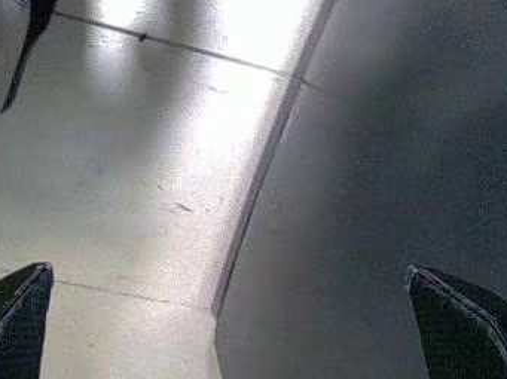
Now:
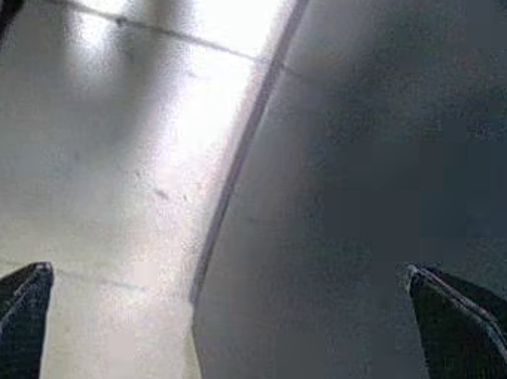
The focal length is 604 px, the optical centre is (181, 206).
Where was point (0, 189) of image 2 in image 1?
[25, 202]
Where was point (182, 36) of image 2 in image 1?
[203, 51]
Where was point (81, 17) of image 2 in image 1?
[103, 33]
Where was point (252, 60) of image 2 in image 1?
[273, 74]
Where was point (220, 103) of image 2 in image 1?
[241, 116]
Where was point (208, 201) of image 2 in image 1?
[230, 213]
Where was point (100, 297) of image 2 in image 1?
[122, 309]
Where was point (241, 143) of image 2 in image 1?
[262, 155]
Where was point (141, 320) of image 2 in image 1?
[164, 332]
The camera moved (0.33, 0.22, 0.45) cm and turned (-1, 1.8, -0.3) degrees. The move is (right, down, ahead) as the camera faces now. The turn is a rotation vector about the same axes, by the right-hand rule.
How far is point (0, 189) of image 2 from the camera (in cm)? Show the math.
In image 1: (25, 202)
Lens distortion: small
Without the rotation = (25, 202) rotated by (1, -1.8, 0.3) degrees = (5, 190)
Shift in x = 5 - 0 = 5 px, too small to triangulate
Depth by eye ≈ 63.7 cm
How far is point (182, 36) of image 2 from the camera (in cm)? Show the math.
In image 1: (203, 51)
Lens distortion: small
Without the rotation = (203, 51) rotated by (1, -1.8, 0.3) degrees = (185, 40)
Shift in y = 40 - 36 = 4 px, too small to triangulate
Depth by eye ≈ 60.4 cm
